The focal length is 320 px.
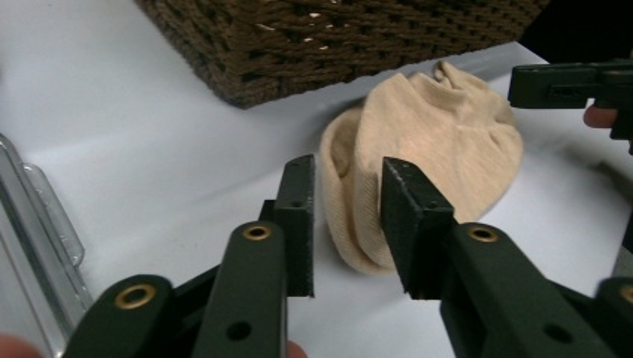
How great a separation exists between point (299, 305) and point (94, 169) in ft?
0.289

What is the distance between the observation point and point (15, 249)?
9.1 centimetres

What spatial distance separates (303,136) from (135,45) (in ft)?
0.327

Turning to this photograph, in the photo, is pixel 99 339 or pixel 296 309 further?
pixel 296 309

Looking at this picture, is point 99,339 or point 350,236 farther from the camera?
point 350,236

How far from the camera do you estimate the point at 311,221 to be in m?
0.076

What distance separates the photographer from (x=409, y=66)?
246 mm

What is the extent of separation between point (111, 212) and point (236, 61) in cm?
7.7

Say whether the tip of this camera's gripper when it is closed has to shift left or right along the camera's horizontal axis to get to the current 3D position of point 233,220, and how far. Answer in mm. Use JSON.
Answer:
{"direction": "left", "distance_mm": 41}

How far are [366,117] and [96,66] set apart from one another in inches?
4.97

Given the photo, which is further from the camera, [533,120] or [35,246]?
[533,120]

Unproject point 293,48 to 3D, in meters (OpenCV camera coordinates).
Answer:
(-0.010, -0.062, 0.153)

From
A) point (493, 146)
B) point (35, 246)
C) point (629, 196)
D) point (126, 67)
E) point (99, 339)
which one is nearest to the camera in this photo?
point (99, 339)

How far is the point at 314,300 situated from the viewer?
0.368 ft

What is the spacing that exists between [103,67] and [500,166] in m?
0.207

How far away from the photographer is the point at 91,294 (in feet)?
0.302

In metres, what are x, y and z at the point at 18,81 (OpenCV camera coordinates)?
(-0.119, -0.039, 0.129)

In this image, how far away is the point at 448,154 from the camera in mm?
162

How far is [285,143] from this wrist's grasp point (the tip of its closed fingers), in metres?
0.055

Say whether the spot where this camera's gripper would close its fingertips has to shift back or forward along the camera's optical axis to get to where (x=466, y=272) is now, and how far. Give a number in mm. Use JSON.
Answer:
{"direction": "back", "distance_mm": 51}

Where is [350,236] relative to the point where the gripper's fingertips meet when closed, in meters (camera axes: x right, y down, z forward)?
(0.001, 0.013, -0.003)

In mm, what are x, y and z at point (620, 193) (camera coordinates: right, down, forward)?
(224, 11, 236)

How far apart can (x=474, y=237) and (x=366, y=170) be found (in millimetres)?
46

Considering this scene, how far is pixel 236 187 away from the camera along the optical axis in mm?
131

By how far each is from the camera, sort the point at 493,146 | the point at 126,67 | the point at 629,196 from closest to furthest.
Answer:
the point at 126,67 < the point at 493,146 < the point at 629,196

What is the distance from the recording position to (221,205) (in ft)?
0.407

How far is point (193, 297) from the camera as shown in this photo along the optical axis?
0.212 feet
